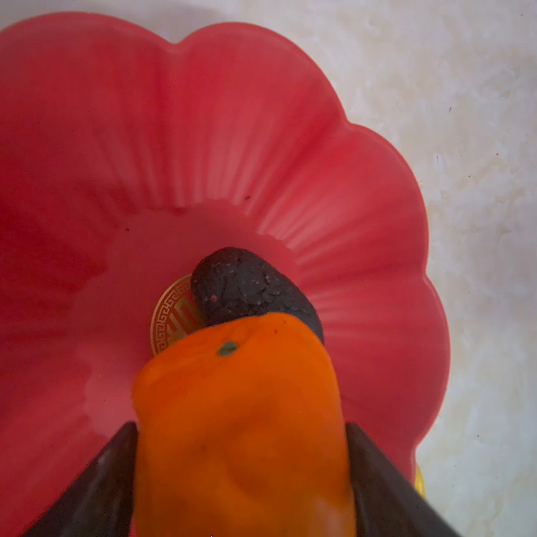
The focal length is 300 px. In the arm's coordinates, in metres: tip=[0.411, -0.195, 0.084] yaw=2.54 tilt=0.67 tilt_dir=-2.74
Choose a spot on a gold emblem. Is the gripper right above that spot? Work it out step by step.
Gold emblem: pixel (170, 316)
Where the gripper would land: (182, 381)
Offset right in the image ≈ -0.008 m
Offset up in the image ≈ 0.032 m
Image right, in the arm's axes = (cos(yaw), sin(yaw)) = (cos(2.54), sin(2.54)) = (-0.824, 0.566)
Image up, in the arm's axes = (-sin(yaw), cos(yaw)) = (-0.566, -0.824)
Move = offset right × image right + offset up × image up = -0.008 × (-0.824, 0.566) + 0.032 × (-0.566, -0.824) = (-0.012, -0.031) m
New position = tip + move = (0.411, -0.195) + (-0.012, -0.031) = (0.399, -0.226) m
Distance to move = √((-0.012)² + (-0.031)²) = 0.033 m
Lined up (within 0.02 m)? 0.033 ≥ 0.02, so no
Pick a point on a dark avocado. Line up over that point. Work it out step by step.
Dark avocado: pixel (247, 283)
Where the gripper would land: (182, 381)
Offset right in the image ≈ 0.016 m
Offset up in the image ≈ 0.047 m
Image right, in the arm's axes = (cos(yaw), sin(yaw)) = (cos(2.54), sin(2.54)) = (-0.824, 0.566)
Image up, in the arm's axes = (-sin(yaw), cos(yaw)) = (-0.566, -0.824)
Move = offset right × image right + offset up × image up = 0.016 × (-0.824, 0.566) + 0.047 × (-0.566, -0.824) = (-0.040, -0.030) m
New position = tip + move = (0.411, -0.195) + (-0.040, -0.030) = (0.371, -0.225) m
Distance to move = √((-0.040)² + (-0.030)²) = 0.050 m
Lined up already (within 0.02 m)? 0.050 ≥ 0.02, so no
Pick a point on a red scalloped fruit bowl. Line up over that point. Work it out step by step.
Red scalloped fruit bowl: pixel (53, 139)
Where the gripper would land: (182, 381)
Offset right in the image ≈ -0.058 m
Offset up in the image ≈ 0.097 m
Image right, in the arm's axes = (cos(yaw), sin(yaw)) = (cos(2.54), sin(2.54)) = (-0.824, 0.566)
Image up, in the arm's axes = (-sin(yaw), cos(yaw)) = (-0.566, -0.824)
Move = offset right × image right + offset up × image up = -0.058 × (-0.824, 0.566) + 0.097 × (-0.566, -0.824) = (-0.007, -0.113) m
New position = tip + move = (0.411, -0.195) + (-0.007, -0.113) = (0.404, -0.308) m
Distance to move = √((-0.007)² + (-0.113)²) = 0.113 m
Lined up already (within 0.02 m)? 0.113 ≥ 0.02, so no
